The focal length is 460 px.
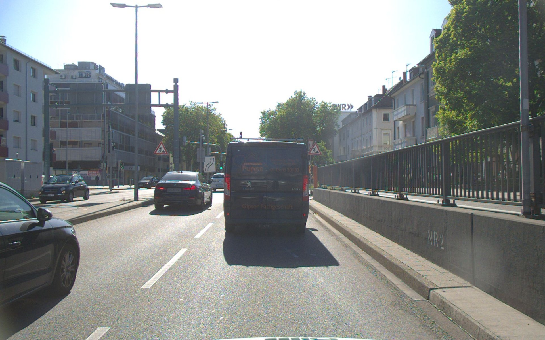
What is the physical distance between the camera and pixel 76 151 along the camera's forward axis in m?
78.0

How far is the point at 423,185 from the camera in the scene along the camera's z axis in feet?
27.5

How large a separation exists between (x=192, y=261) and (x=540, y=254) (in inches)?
205

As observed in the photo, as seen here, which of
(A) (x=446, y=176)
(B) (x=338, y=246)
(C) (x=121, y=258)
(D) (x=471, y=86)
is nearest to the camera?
(A) (x=446, y=176)

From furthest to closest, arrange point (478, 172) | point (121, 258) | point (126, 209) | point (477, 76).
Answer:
point (477, 76), point (126, 209), point (121, 258), point (478, 172)

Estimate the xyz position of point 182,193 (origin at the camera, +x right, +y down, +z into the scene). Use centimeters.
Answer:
(-341, 90, 1655)

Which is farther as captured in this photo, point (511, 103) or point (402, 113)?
point (402, 113)

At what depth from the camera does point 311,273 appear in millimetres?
6897

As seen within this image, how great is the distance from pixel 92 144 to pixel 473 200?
262 ft

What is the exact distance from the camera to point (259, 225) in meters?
10.3

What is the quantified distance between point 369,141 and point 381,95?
25.4ft

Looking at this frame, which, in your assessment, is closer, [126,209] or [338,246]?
[338,246]

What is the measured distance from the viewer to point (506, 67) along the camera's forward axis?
23.1 m

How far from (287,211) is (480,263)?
549 centimetres

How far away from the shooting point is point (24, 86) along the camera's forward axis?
52.1 meters

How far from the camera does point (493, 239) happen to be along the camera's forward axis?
5.09 metres

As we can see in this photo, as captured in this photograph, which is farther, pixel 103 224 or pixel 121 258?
pixel 103 224

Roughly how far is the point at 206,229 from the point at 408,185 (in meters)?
5.44

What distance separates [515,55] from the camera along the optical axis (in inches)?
739

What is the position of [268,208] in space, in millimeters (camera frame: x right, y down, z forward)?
(-187, 896, 10453)

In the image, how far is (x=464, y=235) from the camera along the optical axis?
5818mm

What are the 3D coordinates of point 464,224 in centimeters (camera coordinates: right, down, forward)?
(238, 70, 583)

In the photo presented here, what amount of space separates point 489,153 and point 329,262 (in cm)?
311
